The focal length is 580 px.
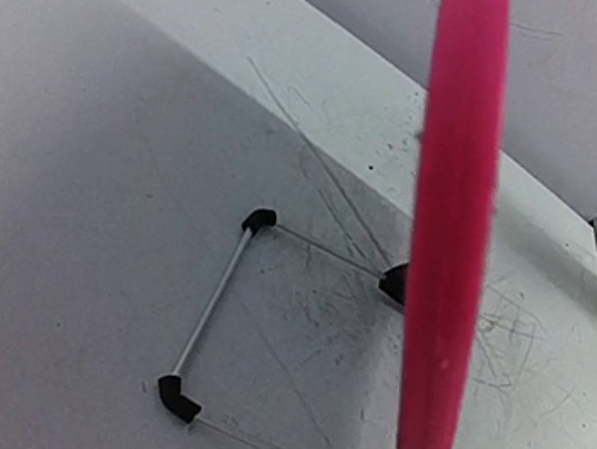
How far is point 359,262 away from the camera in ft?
1.34

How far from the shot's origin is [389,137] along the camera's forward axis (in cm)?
53.7

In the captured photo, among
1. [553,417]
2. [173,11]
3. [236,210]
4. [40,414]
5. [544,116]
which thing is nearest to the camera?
[40,414]

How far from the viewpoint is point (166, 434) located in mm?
264

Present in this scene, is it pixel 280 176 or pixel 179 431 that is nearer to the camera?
pixel 179 431

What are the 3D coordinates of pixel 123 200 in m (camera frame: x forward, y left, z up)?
(0.337, 0.104, 0.014)

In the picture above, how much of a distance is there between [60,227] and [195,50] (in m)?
0.22

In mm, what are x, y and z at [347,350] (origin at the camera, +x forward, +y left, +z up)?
(354, -29, -78)

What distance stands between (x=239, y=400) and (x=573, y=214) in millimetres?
535

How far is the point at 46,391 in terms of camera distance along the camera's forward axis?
246 mm

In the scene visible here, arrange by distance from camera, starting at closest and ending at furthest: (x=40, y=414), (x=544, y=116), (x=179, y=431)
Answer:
(x=40, y=414) < (x=179, y=431) < (x=544, y=116)

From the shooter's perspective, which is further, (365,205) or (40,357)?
(365,205)

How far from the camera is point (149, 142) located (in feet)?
1.23

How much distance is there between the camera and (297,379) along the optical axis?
0.32 meters

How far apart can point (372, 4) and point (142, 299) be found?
1.568 ft

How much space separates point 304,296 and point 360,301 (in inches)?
1.74

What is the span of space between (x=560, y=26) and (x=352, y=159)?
31.5 centimetres

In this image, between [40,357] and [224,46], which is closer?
[40,357]

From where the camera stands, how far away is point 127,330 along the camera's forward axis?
28.8 centimetres

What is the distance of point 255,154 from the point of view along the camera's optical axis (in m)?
0.42

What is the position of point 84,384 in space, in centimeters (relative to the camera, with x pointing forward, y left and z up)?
(25.8, 10.3, -7.5)

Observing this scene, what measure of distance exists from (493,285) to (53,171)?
14.12 inches

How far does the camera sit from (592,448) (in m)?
0.41
